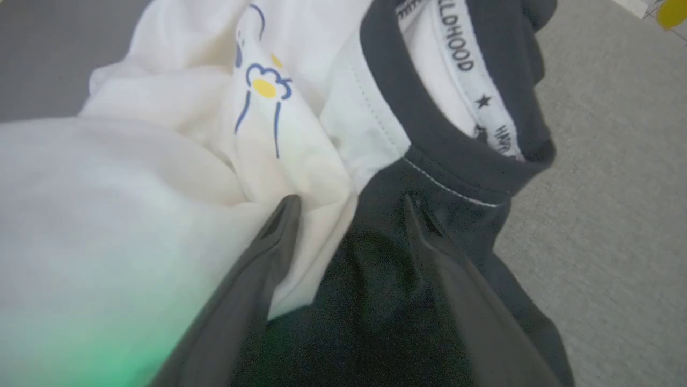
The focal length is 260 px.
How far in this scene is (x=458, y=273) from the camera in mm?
72

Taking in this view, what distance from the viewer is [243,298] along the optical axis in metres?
0.067

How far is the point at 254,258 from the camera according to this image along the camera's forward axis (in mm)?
78

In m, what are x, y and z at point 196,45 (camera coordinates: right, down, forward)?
(-0.079, -0.075, 0.143)

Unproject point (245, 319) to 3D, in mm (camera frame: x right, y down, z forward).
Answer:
(-23, 32, 62)

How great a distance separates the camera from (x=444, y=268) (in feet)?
0.244

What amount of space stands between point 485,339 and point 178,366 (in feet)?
0.209

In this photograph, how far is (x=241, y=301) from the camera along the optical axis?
0.215 ft

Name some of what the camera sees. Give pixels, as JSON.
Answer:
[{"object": "garment", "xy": [161, 178]}, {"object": "black neckband", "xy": [429, 145]}]

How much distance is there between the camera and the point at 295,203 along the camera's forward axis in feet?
0.329

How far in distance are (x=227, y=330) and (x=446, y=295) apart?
0.175 ft

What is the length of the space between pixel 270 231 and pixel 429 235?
0.174 ft

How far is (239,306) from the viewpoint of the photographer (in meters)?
0.064

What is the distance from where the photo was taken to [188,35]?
14.2 cm
